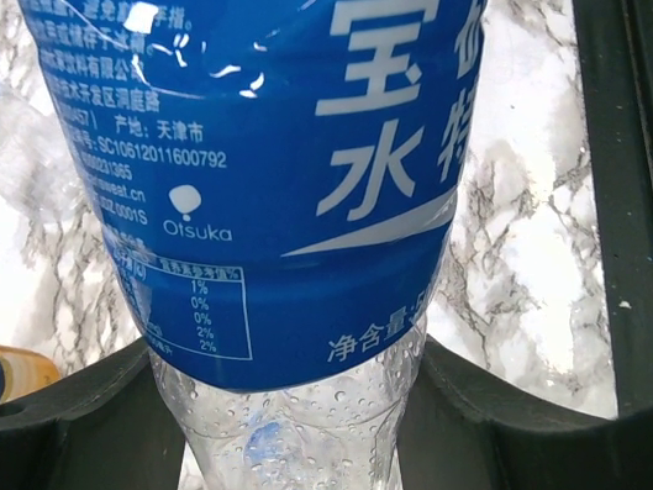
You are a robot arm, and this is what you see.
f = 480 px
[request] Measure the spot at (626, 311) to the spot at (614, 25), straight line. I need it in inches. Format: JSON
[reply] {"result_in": 7.7}
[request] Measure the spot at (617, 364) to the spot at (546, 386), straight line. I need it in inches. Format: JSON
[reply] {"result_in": 1.5}
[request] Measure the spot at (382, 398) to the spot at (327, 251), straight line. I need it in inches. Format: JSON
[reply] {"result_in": 1.7}
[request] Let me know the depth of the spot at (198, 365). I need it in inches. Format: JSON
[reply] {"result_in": 2.9}
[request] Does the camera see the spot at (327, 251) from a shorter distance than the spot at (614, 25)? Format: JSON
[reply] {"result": true}
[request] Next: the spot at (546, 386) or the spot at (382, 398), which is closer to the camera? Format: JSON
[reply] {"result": "spot at (382, 398)"}
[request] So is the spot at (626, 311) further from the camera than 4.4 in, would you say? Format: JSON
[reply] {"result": true}
